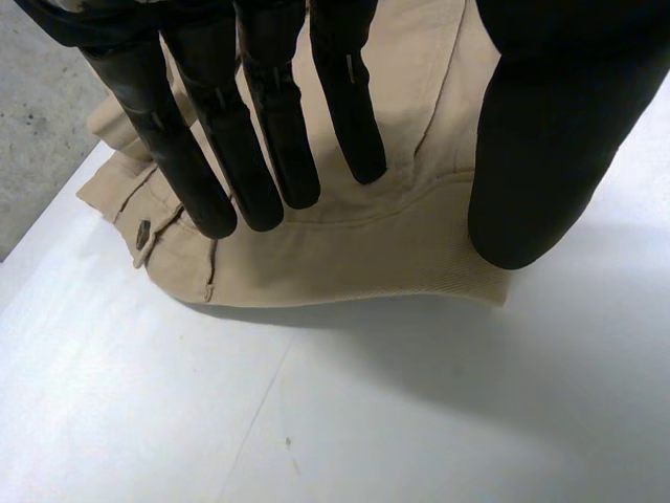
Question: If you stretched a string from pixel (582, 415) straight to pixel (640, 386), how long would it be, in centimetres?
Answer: Around 1.7 cm.

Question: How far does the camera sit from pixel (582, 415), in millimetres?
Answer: Around 109 mm.

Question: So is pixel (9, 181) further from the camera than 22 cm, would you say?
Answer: Yep.

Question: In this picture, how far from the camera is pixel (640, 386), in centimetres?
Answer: Around 10.7 cm.

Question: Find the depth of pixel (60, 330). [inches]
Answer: Around 11.2 in.

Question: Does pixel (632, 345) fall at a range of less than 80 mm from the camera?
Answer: Nope.

